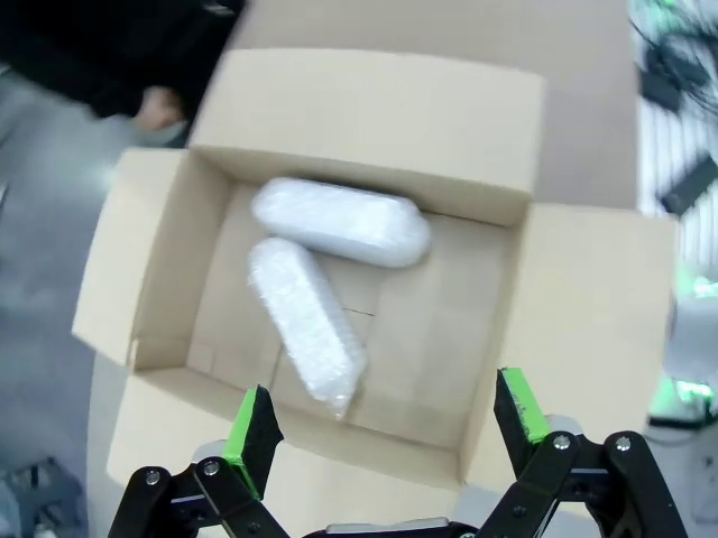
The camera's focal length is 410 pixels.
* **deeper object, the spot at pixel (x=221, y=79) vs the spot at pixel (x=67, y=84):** the spot at pixel (x=67, y=84)
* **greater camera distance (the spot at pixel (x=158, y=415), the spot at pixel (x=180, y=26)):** the spot at pixel (x=180, y=26)
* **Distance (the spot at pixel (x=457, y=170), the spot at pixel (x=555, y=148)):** 17.8 centimetres
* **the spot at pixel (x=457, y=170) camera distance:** 32.6 centimetres
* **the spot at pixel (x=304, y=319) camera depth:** 36.5 centimetres
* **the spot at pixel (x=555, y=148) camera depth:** 41.4 centimetres
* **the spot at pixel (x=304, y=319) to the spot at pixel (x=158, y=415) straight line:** 17.9 centimetres
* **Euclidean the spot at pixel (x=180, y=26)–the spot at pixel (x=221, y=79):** 32.5 centimetres
